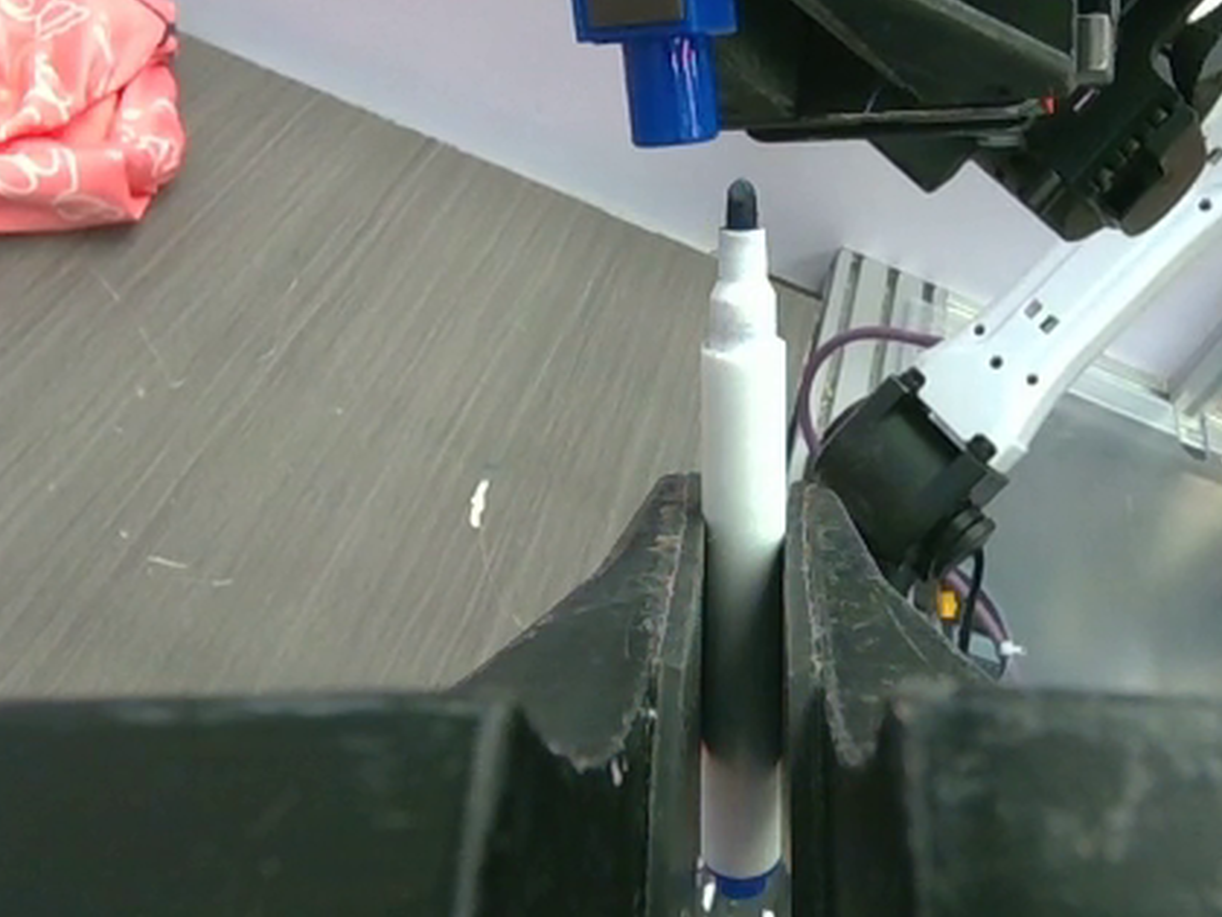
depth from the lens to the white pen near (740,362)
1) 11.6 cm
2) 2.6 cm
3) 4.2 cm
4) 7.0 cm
1
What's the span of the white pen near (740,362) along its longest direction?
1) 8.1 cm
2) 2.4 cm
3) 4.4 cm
1
